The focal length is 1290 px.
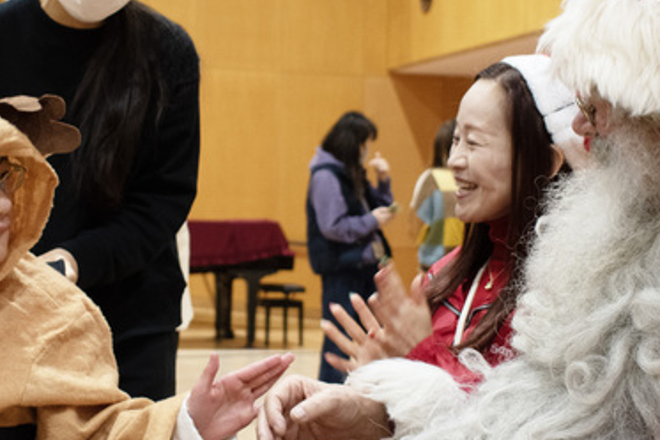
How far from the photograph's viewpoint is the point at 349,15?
12.0 meters

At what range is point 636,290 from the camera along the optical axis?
1.41 meters

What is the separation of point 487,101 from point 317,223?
14.6ft

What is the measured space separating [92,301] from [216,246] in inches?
308

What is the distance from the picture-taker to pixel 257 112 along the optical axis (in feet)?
38.5

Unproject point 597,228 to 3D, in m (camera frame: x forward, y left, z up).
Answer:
(1.49, -0.31, -0.01)

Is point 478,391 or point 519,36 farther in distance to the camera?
point 519,36

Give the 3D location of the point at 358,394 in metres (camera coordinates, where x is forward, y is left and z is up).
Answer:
(1.81, -0.04, -0.25)

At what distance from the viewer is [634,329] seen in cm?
141

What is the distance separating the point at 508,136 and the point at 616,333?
28.2 inches

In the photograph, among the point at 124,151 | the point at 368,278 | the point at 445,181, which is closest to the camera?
the point at 124,151

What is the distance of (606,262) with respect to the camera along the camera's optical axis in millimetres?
1460

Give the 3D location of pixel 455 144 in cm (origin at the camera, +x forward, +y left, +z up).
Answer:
(213, -21, 12)

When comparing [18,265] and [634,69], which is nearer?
[634,69]

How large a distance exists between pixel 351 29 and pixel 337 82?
512 millimetres

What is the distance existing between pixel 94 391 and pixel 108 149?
0.54 meters

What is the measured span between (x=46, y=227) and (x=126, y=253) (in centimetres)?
16

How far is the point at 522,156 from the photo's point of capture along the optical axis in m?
2.08

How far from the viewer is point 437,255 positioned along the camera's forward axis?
5597 mm

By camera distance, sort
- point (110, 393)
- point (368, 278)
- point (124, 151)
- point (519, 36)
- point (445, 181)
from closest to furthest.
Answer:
1. point (110, 393)
2. point (124, 151)
3. point (445, 181)
4. point (368, 278)
5. point (519, 36)

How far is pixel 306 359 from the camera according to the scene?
9.06 metres

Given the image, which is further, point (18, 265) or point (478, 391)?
point (18, 265)

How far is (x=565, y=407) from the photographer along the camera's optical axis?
1.44 metres
